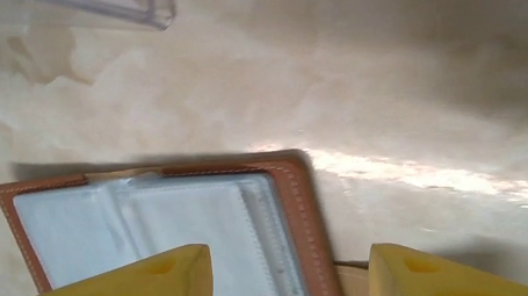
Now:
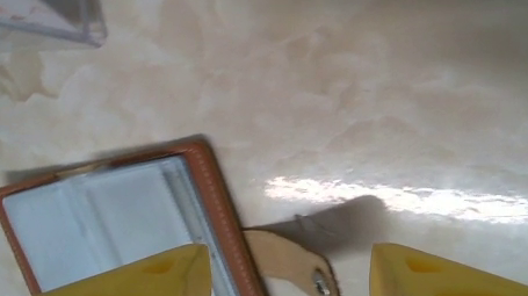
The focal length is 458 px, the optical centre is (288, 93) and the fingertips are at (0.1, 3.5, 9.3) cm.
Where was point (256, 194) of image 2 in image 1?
[359, 227]
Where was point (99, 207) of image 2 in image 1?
[146, 222]
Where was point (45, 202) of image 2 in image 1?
[72, 207]
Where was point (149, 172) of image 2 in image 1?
[220, 189]
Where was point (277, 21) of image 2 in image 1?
[439, 20]
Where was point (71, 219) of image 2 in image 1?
[105, 231]
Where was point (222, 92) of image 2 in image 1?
[333, 101]
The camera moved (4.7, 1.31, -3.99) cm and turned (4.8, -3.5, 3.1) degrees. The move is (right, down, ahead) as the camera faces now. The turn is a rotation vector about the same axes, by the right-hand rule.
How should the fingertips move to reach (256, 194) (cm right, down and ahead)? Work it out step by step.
In image 1: (359, 227)
Lens distortion: small
Without the rotation = (359, 227) rotated by (-4.8, 3.5, -3.1) degrees = (399, 267)
Shift in x = 399 - 256 = 143 px
Pixels from centre = 399 - 288 = 111 px
Depth = (focal length × move right - pixels from centre × move ahead) / shift = (458 × 4.7 - 111 × (-3.99)) / 143 = (2152.6 - (-442.89)) / 143 = 2595.49 / 143 = 18.2 cm
Right of the camera = (x - centre x) × depth / focal length = (256 - 288) × 18.2 / 458 = -1.3 cm
Down from the camera = (y - centre y) × depth / focal length = (194 - 93) × 18.2 / 458 = 4.0 cm
From the fingertips = (right, down, depth) - fingertips = (-1.3, 4.0, 18.2) - (0.1, 3.5, 9.3) = (-1.4, 0.5, 8.9) cm
If I closed now, would that point be between the fingertips? no
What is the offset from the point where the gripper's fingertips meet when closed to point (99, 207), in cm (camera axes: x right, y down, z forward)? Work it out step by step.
In image 1: (146, 222)
Lens distortion: small
Without the rotation = (146, 222) rotated by (-4.8, 3.5, -3.1) degrees = (181, 269)
Shift in x = 181 - 99 = 82 px
Pixels from centre = 181 - 288 = -107 px
Depth = (focal length × move right - pixels from centre × move ahead) / shift = (458 × 4.7 - (-107) × (-3.99)) / 82 = (2152.6 - 426.93) / 82 = 1725.67 / 82 = 21.0 cm
Right of the camera = (x - centre x) × depth / focal length = (99 - 288) × 21.0 / 458 = -8.7 cm
Down from the camera = (y - centre y) × depth / focal length = (207 - 93) × 21.0 / 458 = 5.2 cm
From the fingertips = (right, down, depth) - fingertips = (-8.7, 5.2, 21.0) - (0.1, 3.5, 9.3) = (-8.8, 1.7, 11.7) cm
If I closed now, would that point be between the fingertips? no
